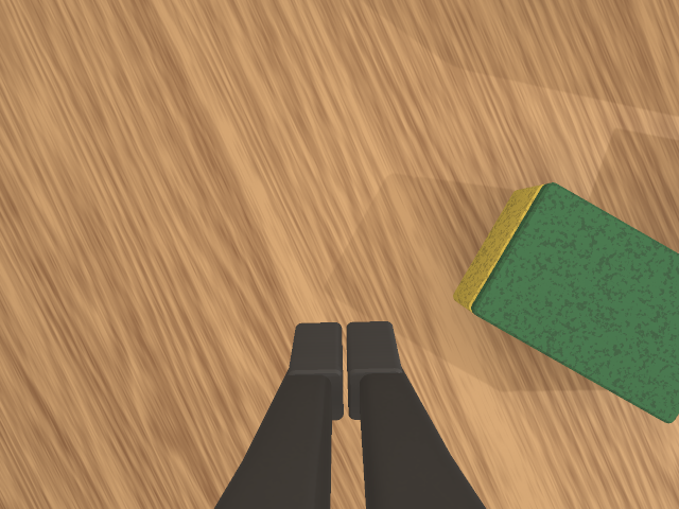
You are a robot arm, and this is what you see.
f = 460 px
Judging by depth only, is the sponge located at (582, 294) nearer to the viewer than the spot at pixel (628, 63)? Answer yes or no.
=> yes
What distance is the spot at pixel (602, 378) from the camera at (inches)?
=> 7.0 in
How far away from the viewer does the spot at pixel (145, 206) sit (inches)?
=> 8.4 in
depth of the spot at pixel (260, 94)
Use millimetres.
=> 211 mm
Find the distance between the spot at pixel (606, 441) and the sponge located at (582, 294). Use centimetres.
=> 9.1 cm
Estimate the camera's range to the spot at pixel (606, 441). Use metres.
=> 0.218 m
